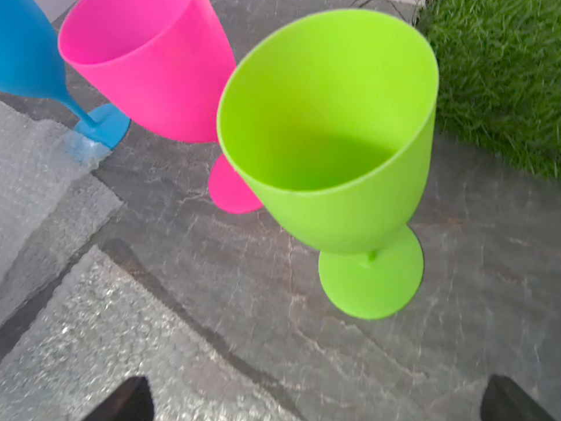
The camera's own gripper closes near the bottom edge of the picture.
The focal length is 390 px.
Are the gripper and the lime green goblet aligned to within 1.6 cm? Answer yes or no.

no

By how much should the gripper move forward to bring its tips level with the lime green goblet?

12.8 cm

